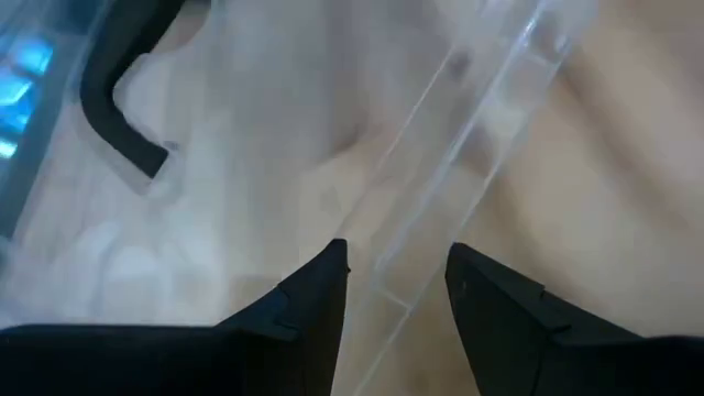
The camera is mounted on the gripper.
[INFO] viewer distance to the surface at [481, 234]: 104 mm
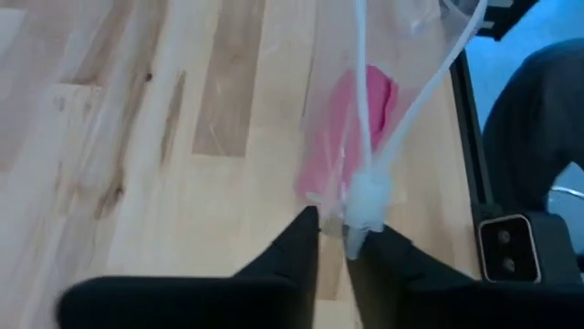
[INFO] viewer distance to the surface at [420, 121]: 263 mm
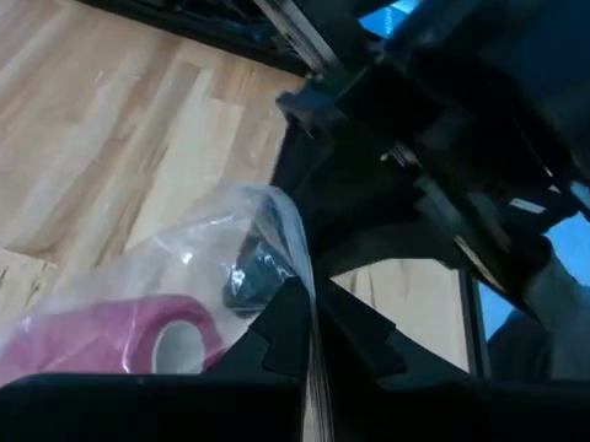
[INFO] viewer distance to the surface at [58, 215]: 282 mm
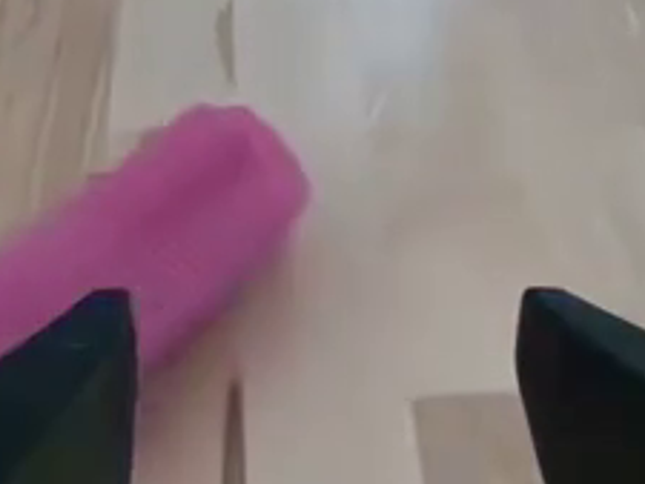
[INFO] viewer distance to the surface at [356, 70]: 326 mm
